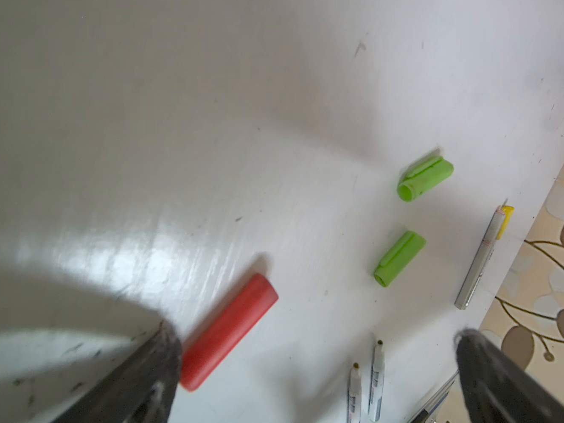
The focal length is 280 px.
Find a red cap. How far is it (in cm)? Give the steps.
Position in the image: (229, 331)
Opposite edges: (213, 322), (237, 343)
Size in the image = √((237 - 213)² + (343 - 322)²) = 32 px
Actual size ≈ 1.3 cm
Distance = focal length × actual size / size in the image = 280 × 1.3 / 32 = 11.4 cm
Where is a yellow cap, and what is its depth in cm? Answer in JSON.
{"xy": [505, 221], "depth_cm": 33.7}
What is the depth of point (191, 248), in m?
0.087
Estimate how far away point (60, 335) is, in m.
0.072
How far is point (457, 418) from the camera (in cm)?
66.7
